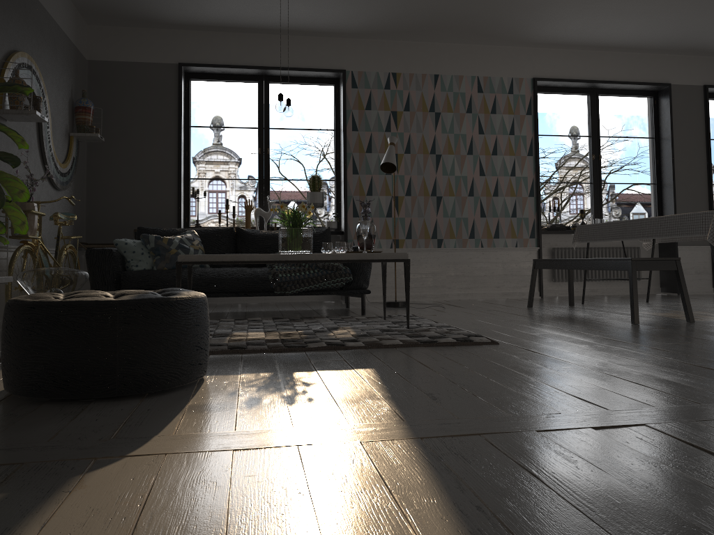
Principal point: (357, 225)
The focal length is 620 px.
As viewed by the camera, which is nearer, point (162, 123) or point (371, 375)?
point (371, 375)

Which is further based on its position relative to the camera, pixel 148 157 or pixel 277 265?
pixel 148 157

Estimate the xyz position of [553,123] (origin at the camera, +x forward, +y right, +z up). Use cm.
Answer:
(4105, 1311, 678)

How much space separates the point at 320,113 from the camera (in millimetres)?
38404

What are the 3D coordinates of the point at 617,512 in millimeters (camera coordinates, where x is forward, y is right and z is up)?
(1105, 466, -514)

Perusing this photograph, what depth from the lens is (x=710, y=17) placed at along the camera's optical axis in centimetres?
654

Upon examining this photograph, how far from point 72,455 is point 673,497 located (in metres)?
1.31

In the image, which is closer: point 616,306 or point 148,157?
point 616,306

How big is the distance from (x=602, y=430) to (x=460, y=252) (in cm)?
550

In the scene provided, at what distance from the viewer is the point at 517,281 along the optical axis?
721 cm

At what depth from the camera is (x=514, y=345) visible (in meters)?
3.27

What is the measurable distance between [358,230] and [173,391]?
2433 millimetres

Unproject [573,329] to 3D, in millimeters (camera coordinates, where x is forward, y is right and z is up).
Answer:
(3960, 1390, -671)

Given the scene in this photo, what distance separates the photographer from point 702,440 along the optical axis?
1.53m

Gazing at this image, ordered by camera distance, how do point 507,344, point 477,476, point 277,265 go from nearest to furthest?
point 477,476
point 507,344
point 277,265

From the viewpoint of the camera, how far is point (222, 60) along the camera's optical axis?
6.78 m

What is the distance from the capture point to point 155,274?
4.94 m

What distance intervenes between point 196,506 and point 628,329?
11.4 ft

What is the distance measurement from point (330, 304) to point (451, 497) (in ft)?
17.6

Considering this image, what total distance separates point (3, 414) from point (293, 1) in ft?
16.4

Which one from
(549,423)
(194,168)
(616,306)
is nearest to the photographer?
(549,423)

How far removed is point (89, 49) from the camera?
6.55 metres

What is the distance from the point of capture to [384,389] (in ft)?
7.20
